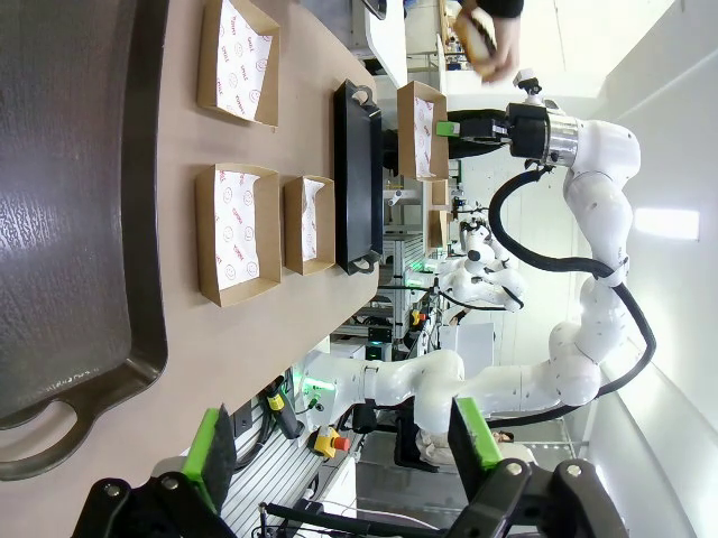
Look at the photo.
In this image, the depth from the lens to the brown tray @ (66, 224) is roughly 0.24 meters.
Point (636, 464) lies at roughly 2.45 meters from the camera.
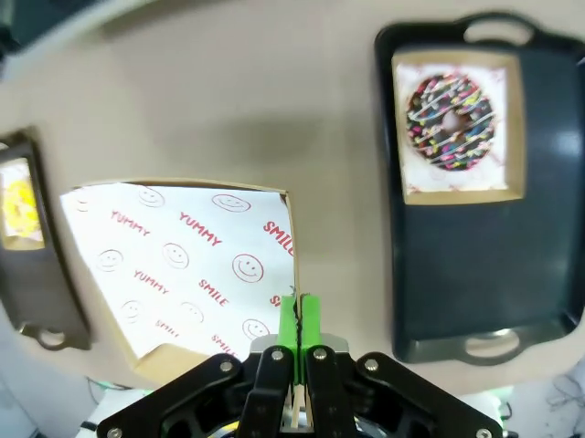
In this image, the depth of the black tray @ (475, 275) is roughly 0.35 meters.
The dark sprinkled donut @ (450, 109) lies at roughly 0.26 meters from the camera.
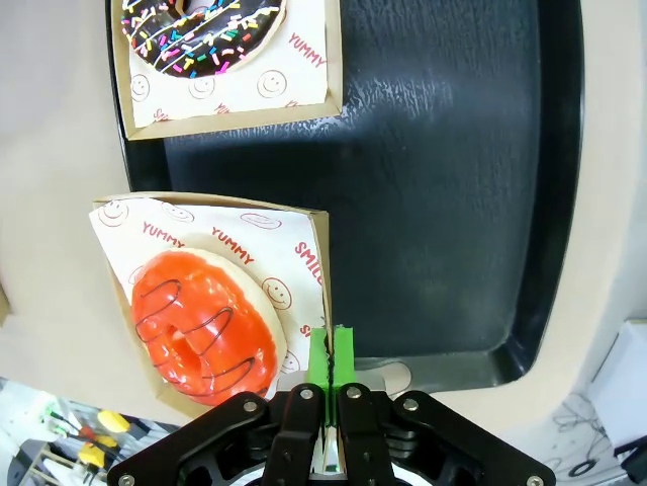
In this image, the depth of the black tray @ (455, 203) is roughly 0.23 meters.
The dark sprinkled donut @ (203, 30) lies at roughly 0.15 meters from the camera.
